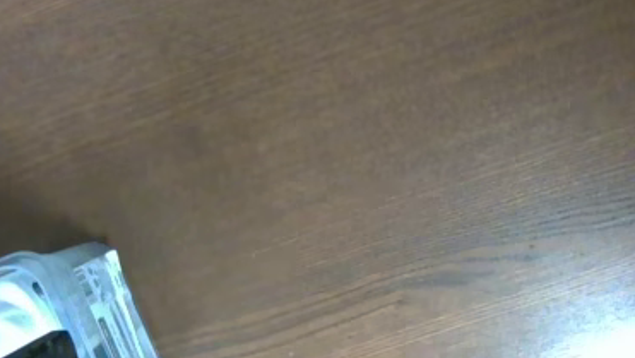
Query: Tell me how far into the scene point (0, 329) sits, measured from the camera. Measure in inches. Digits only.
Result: 11.2
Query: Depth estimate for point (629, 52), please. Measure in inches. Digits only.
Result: 14.2
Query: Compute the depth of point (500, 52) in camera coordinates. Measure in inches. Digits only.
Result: 14.4
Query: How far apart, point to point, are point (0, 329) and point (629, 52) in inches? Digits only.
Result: 16.0
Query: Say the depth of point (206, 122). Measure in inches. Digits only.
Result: 15.2
